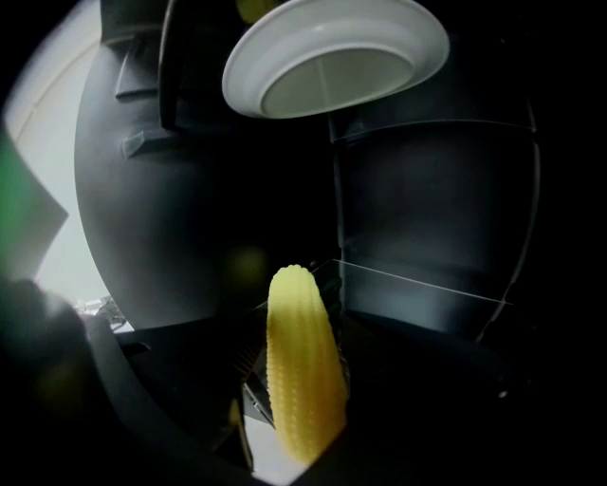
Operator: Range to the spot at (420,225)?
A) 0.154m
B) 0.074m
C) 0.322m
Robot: A)
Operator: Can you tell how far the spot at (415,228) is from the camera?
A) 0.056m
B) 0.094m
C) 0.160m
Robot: C)
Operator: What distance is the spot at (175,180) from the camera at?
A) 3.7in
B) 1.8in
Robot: A)
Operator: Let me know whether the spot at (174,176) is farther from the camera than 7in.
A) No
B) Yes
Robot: A)
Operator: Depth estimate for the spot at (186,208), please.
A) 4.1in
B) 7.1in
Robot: A)
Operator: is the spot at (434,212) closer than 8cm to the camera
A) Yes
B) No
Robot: B)
